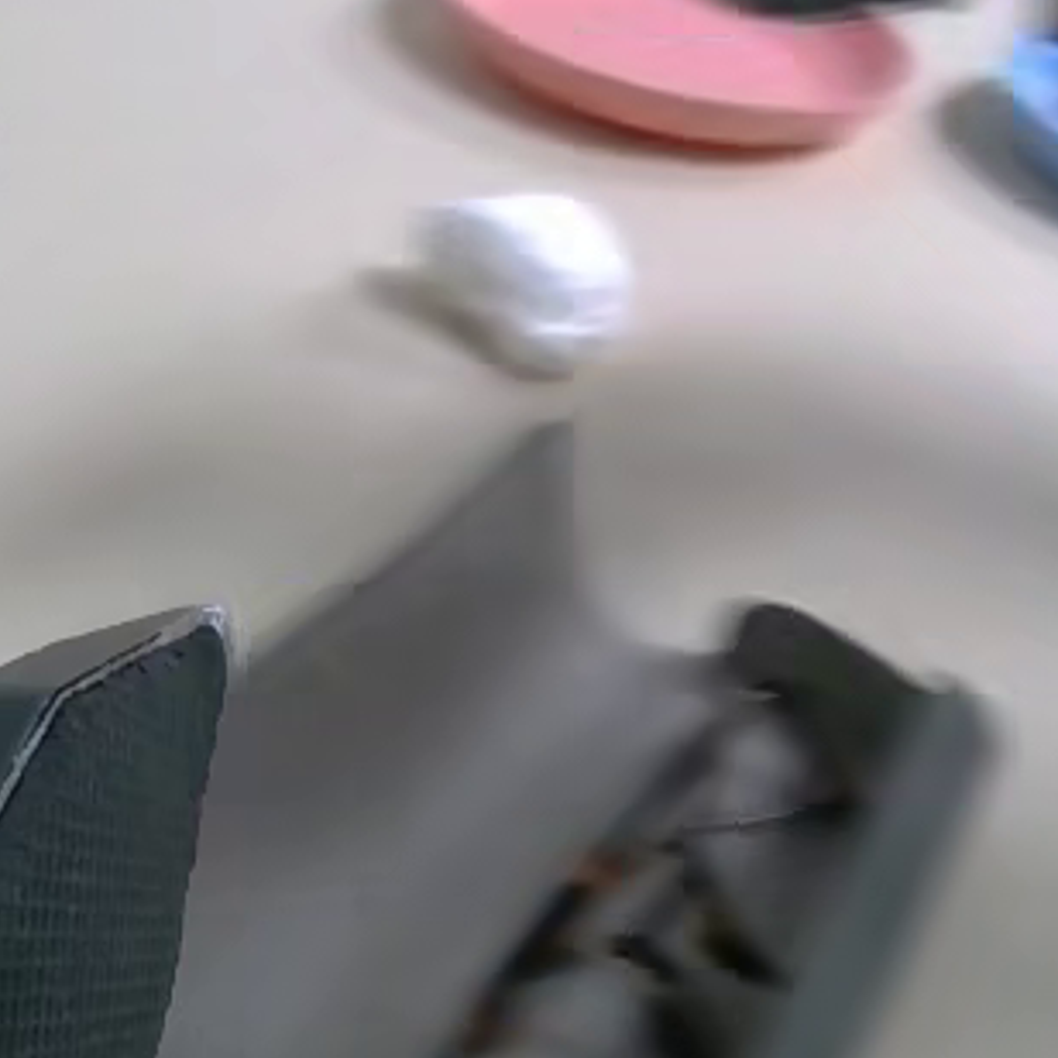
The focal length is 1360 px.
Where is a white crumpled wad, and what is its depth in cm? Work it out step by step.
Location: (530, 269)
Edges: (431, 212), (615, 332)
Apparent size = √((615 − 431)² + (332 − 212)²) = 220 px
Physical size ≈ 5.7 cm
Depth = focal length × physical size ÷ apparent size = 1360 × 5.7 ÷ 220 = 35.2 cm
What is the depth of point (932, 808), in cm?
22.3
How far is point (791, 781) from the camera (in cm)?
26.0
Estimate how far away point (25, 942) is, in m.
0.07
